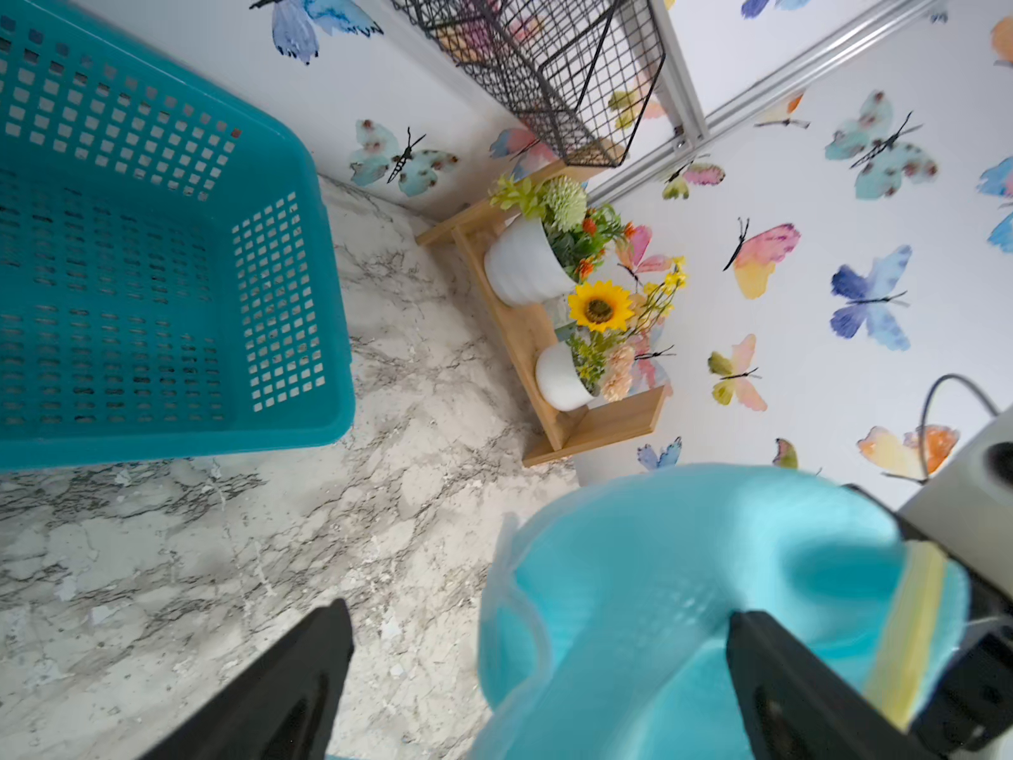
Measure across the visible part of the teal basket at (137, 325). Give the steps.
Actual size ≈ 26.2 cm
Edge pixels: (139, 43), (139, 459)
Size in the image = 459 − 43 = 416 px
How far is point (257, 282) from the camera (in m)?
0.374
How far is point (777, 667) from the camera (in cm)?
7.6
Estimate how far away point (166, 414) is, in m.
0.321
